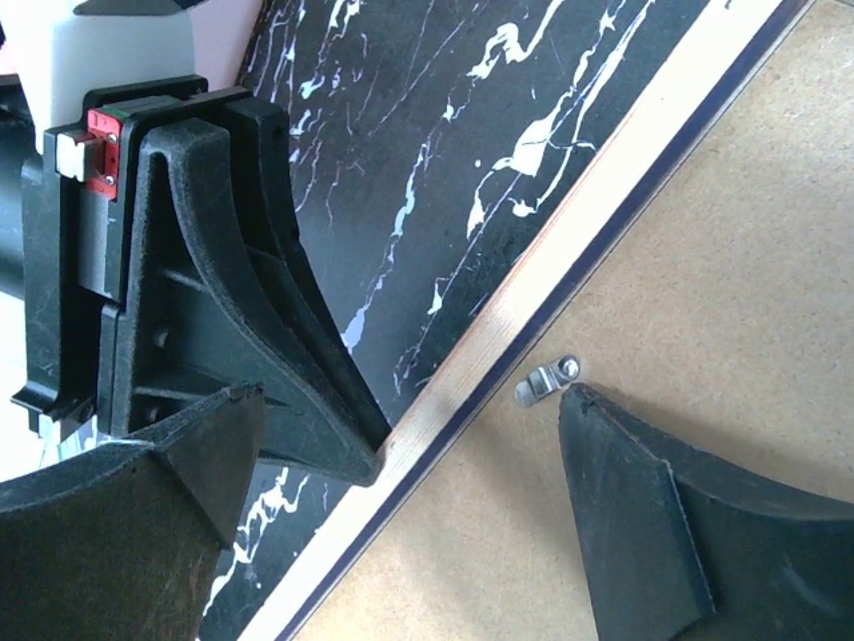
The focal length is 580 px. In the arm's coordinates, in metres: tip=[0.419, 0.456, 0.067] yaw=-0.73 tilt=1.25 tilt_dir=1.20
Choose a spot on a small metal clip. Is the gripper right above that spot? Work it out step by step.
Small metal clip: pixel (551, 374)
Spot straight below the gripper: (497, 402)
Offset right in the picture ≈ 0.020 m
Offset up in the picture ≈ 0.006 m
Picture right, in the arm's axes = (cos(yaw), sin(yaw)) = (cos(-0.73), sin(-0.73)) = (0.745, -0.667)
Picture up, in the arm's axes = (-sin(yaw), cos(yaw)) = (0.667, 0.745)
Move = offset right × picture right + offset up × picture up = 0.020 × (0.745, -0.667) + 0.006 × (0.667, 0.745) = (0.019, -0.009) m
New position = tip + move = (0.419, 0.456) + (0.019, -0.009) = (0.438, 0.447) m
Distance to move = √(0.019² + (-0.009)²) = 0.021 m
Lined up (within 0.02 m)? 0.021 ≥ 0.02, so no
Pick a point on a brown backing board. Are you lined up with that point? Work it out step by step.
Brown backing board: pixel (783, 317)
Spot straight below the gripper: (497, 402)
Offset right in the picture ≈ 0.079 m
Offset up in the picture ≈ 0.012 m
Picture right, in the arm's axes = (cos(yaw), sin(yaw)) = (cos(-0.73), sin(-0.73)) = (0.745, -0.667)
Picture up, in the arm's axes = (-sin(yaw), cos(yaw)) = (0.667, 0.745)
Move = offset right × picture right + offset up × picture up = 0.079 × (0.745, -0.667) + 0.012 × (0.667, 0.745) = (0.067, -0.044) m
New position = tip + move = (0.419, 0.456) + (0.067, -0.044) = (0.486, 0.412) m
Distance to move = √(0.067² + (-0.044)²) = 0.080 m
Lined up (within 0.02 m)? 0.080 ≥ 0.02, so no
